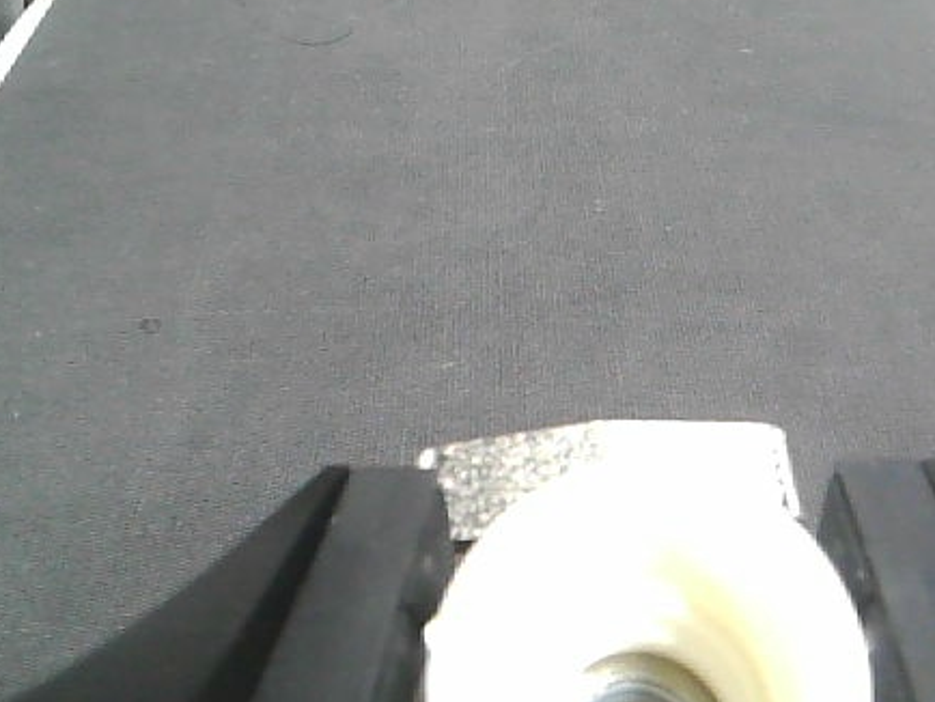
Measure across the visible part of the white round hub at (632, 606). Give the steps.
Actual size ≈ 3.7 cm
Edges: (440, 606), (854, 606)
Size in pixels = 854 - 440 = 414 px
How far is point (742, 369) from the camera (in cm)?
45.8
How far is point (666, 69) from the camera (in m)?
0.647
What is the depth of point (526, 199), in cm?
54.4
